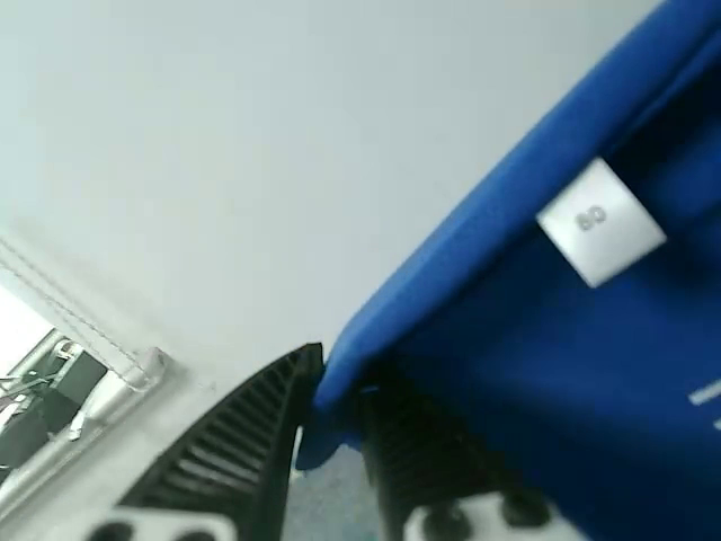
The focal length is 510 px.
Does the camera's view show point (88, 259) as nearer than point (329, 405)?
No

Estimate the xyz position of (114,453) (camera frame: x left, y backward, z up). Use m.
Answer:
(0.333, -0.694, -0.246)

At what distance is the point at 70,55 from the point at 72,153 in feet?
0.328

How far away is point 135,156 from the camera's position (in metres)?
0.554

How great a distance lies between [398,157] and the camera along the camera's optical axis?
550 millimetres

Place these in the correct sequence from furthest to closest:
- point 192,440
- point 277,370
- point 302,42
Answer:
point 302,42
point 277,370
point 192,440

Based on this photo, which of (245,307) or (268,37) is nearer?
(268,37)

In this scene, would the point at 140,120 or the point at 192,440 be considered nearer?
the point at 192,440

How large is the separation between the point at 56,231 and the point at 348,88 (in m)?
0.371

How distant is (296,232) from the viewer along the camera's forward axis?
0.590 metres

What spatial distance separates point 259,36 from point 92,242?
304 mm

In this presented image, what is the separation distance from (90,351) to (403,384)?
1.984 feet

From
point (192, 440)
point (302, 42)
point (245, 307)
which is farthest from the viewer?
point (245, 307)

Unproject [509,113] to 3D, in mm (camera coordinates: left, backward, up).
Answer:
(-156, -530, 165)

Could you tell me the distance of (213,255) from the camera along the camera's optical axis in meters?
0.601

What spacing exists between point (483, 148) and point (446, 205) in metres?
0.073

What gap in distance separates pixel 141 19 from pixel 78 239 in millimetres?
255

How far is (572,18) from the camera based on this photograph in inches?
19.25

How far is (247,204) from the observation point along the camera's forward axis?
575 mm

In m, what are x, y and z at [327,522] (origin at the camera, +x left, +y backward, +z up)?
(0.037, -0.595, -0.291)

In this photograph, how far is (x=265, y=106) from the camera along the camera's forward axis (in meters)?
0.529

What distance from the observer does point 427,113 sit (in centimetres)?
53.0

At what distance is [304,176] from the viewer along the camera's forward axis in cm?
56.1
